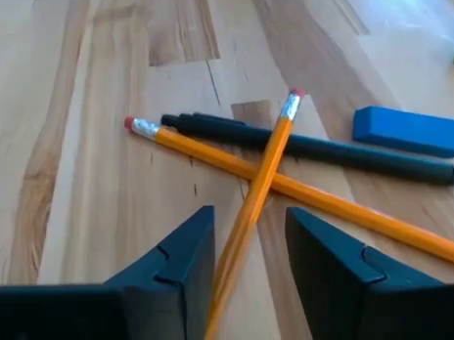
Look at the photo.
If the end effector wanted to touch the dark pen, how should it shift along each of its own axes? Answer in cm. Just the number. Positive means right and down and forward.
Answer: [3.2, -1.0, 4.4]
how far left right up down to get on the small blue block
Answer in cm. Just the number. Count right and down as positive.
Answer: [7.8, -1.8]
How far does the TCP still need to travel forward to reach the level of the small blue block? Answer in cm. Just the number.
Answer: 5.0
